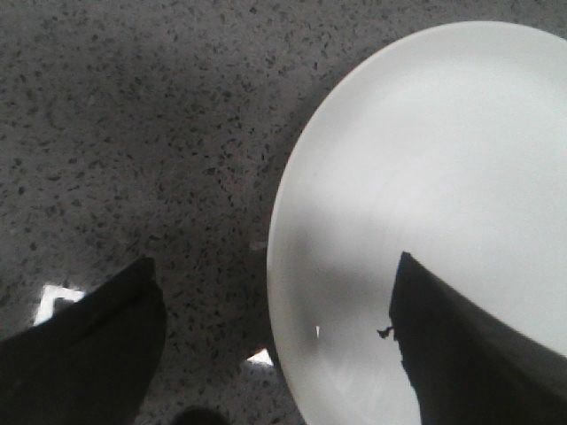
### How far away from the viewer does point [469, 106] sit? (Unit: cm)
18.9

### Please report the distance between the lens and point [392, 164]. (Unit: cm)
17.9

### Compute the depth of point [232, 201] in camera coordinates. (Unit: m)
0.165

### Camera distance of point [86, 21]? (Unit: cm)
16.1

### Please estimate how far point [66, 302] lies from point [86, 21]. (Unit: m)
0.101

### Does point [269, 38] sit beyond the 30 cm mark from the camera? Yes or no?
No.

